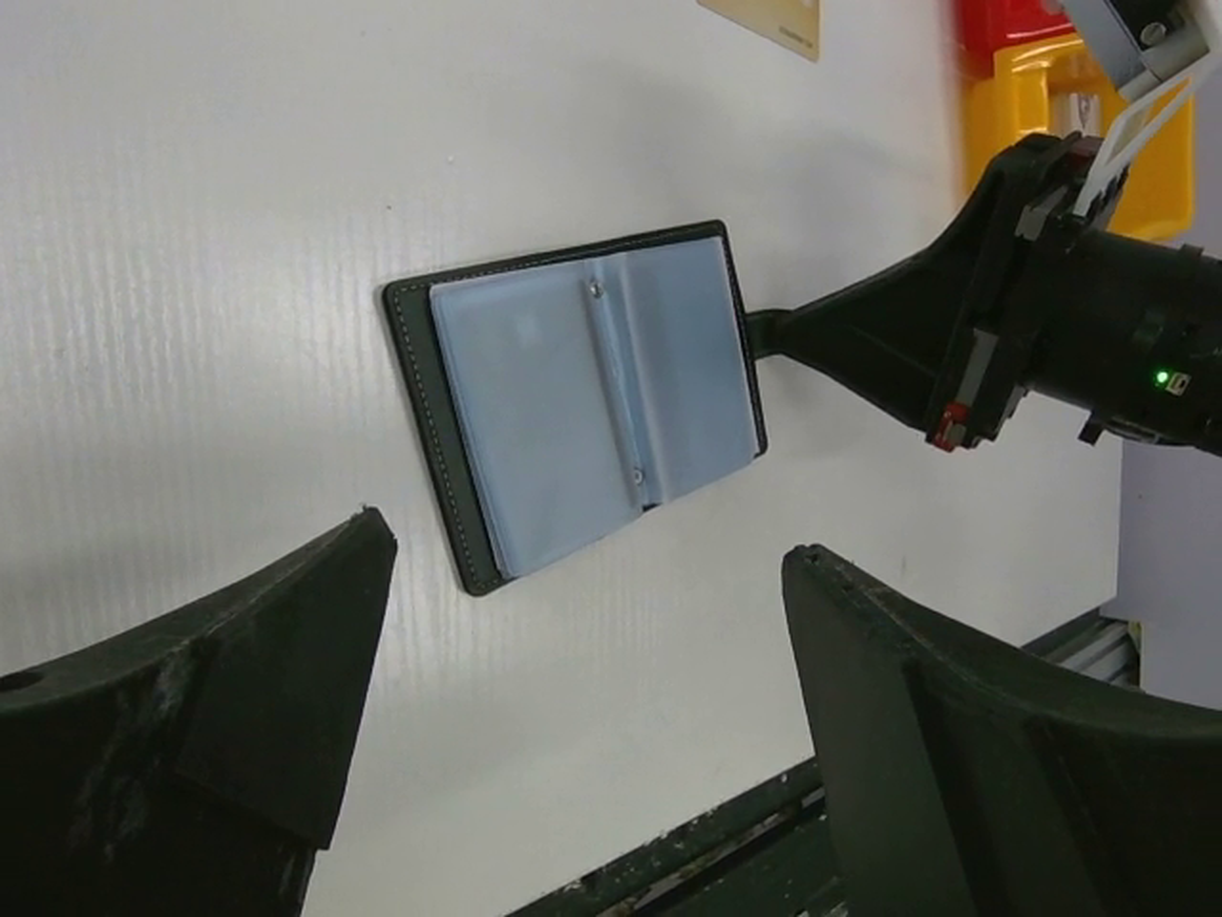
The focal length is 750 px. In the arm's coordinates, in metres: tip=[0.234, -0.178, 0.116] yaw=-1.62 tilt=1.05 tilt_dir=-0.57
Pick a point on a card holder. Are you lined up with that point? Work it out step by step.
Card holder: at (583, 390)
Spot straight below the gripper: (377, 525)
Offset right in the image ≈ 0.071 m
Offset up in the image ≈ 0.044 m
Image right, in the arm's axes = (cos(yaw), sin(yaw)) = (cos(-1.62), sin(-1.62)) = (-0.049, -0.999)
Image up, in the arm's axes = (-sin(yaw), cos(yaw)) = (0.999, -0.049)
Move = offset right * image right + offset up * image up = 0.071 * (-0.049, -0.999) + 0.044 * (0.999, -0.049) = (0.040, -0.073) m
New position = tip + move = (0.234, -0.178) + (0.040, -0.073) = (0.274, -0.251) m
Length of the move = sqrt(0.040^2 + (-0.073)^2) = 0.083 m
Lined up (within 0.02 m)? 0.083 >= 0.02, so no
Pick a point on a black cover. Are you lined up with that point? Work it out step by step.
Black cover: at (405, 297)
Spot straight below the gripper: (377, 525)
Offset right in the image ≈ 0.008 m
Offset up in the image ≈ 0.068 m
Image right, in the arm's axes = (cos(yaw), sin(yaw)) = (cos(-1.62), sin(-1.62)) = (-0.049, -0.999)
Image up, in the arm's axes = (-sin(yaw), cos(yaw)) = (0.999, -0.049)
Move = offset right * image right + offset up * image up = 0.008 * (-0.049, -0.999) + 0.068 * (0.999, -0.049) = (0.068, -0.011) m
New position = tip + move = (0.234, -0.178) + (0.068, -0.011) = (0.302, -0.189) m
Length of the move = sqrt(0.068^2 + (-0.011)^2) = 0.069 m
Lined up (within 0.02 m)? 0.069 >= 0.02, so no
